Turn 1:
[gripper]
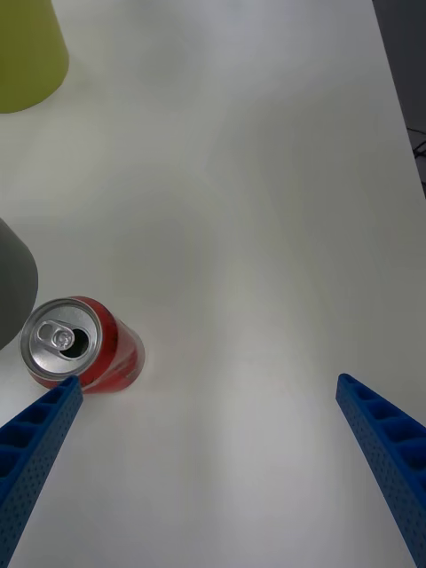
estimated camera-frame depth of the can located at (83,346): 23 centimeters
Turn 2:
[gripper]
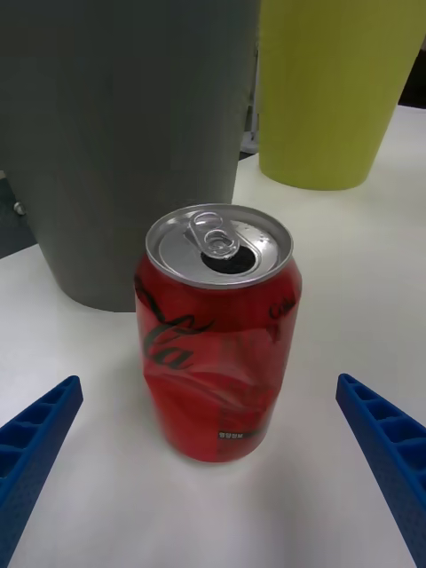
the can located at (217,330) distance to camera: 12 centimeters
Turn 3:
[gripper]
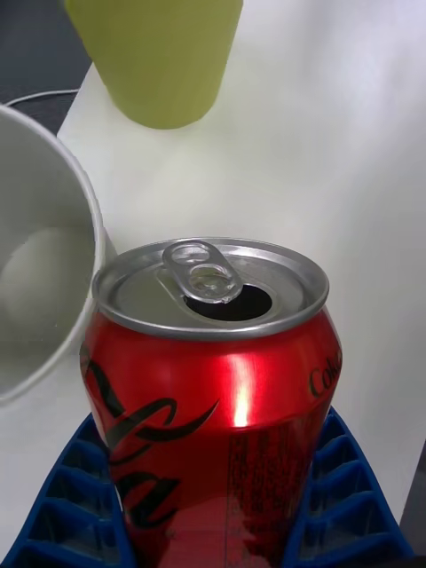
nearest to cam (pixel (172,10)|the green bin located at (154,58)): pixel (172,10)
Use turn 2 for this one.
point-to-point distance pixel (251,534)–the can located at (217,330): 11 centimeters
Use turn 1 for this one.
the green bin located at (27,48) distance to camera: 39 centimeters
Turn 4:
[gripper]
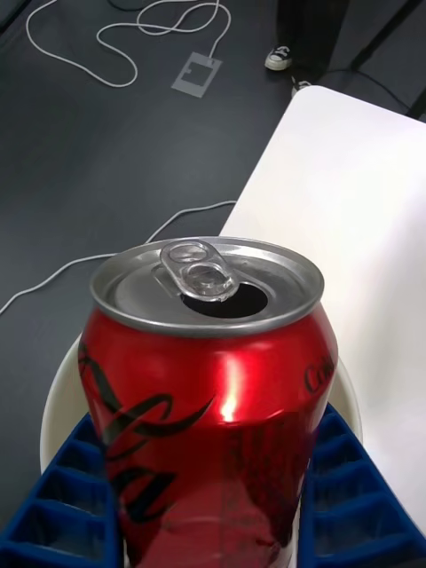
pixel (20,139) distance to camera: 156 centimeters
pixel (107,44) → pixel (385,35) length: 128 centimeters
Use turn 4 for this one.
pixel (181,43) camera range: 172 centimeters
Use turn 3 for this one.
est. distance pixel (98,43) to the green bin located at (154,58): 5 centimeters
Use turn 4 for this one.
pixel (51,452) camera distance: 22 centimeters
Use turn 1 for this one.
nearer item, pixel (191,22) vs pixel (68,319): pixel (68,319)
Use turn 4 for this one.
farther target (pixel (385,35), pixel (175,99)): pixel (175,99)
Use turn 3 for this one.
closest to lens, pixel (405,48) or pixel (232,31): pixel (232,31)
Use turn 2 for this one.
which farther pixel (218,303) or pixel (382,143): pixel (382,143)
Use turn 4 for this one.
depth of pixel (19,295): 131 centimeters
